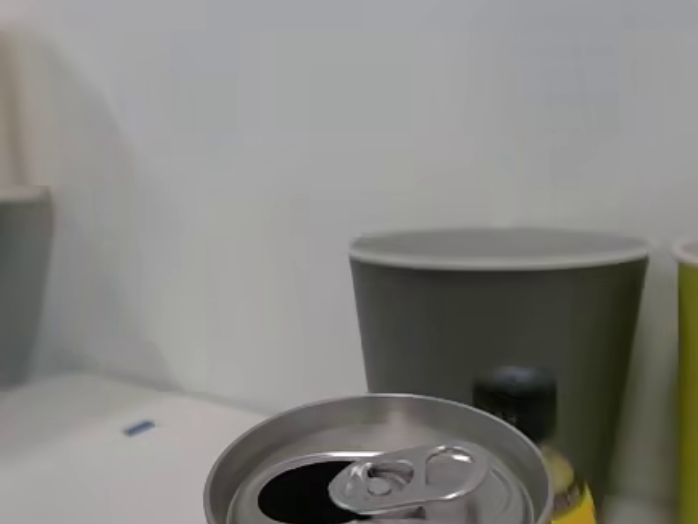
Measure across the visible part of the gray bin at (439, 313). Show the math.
Actual size ≈ 17.1 cm
Edge pixels: (359, 323), (626, 371)
Apparent size = √((626 − 359)² + (371 − 323)²) = 271 px
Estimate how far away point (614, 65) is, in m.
0.434
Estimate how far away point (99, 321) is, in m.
0.836
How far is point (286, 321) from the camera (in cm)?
66.5
